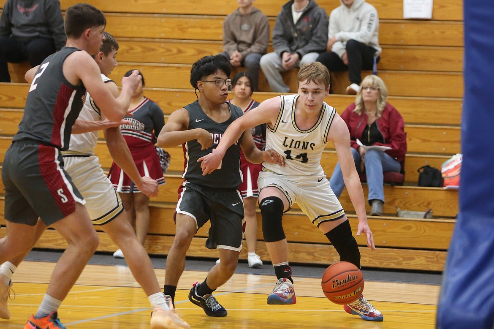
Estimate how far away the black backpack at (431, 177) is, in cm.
1393.7
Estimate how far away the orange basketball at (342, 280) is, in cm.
763.3
